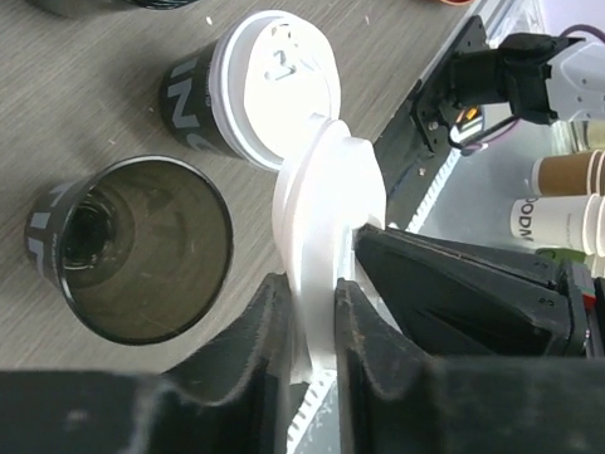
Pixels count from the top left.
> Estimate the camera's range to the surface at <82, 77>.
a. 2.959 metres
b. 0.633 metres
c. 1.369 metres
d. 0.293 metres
d
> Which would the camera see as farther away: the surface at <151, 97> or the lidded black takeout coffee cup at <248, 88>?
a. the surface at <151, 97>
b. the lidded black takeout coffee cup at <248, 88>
a
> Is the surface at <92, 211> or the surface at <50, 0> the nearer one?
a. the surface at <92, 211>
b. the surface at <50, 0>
b
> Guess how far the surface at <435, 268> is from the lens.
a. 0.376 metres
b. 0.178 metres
b
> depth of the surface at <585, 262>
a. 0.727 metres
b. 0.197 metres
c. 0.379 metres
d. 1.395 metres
a
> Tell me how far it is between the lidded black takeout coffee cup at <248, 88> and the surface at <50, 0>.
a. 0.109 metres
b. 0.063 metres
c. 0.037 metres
a
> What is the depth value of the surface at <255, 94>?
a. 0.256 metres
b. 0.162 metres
a
